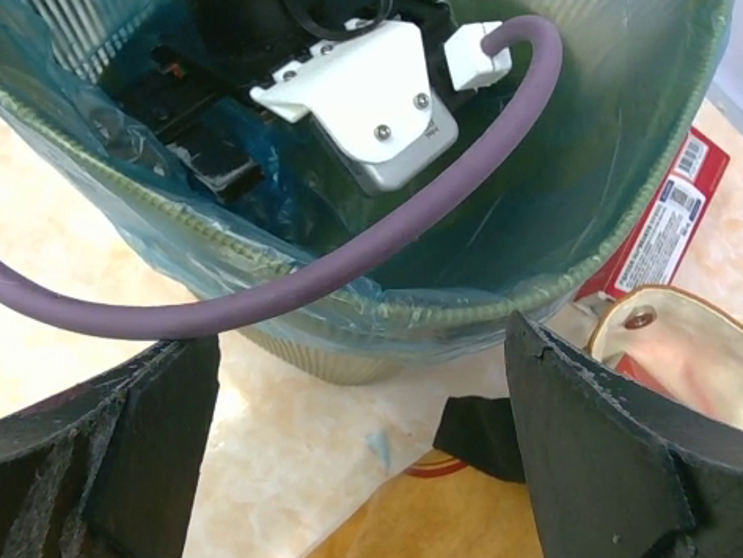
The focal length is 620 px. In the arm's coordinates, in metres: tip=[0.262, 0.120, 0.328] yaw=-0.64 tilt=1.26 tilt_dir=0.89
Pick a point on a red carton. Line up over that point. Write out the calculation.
Red carton: at (649, 258)
Going straight down, the gripper lands at: (304, 440)
Error right in the picture ≈ 0.252 m
Error up in the picture ≈ 0.130 m
Picture right, in the arm's axes = (cos(yaw), sin(yaw)) = (cos(-0.64), sin(-0.64)) = (0.802, -0.597)
Picture up, in the arm's axes = (-sin(yaw), cos(yaw)) = (0.597, 0.802)
Move = error right * picture right + error up * picture up = 0.252 * (0.802, -0.597) + 0.130 * (0.597, 0.802) = (0.280, -0.046) m
Target = tip + move = (0.262, 0.120) + (0.280, -0.046) = (0.542, 0.074) m
Length of the move = sqrt(0.280^2 + (-0.046)^2) = 0.284 m
Lined up before the move (within 0.02 m)? 0.284 >= 0.02, so no
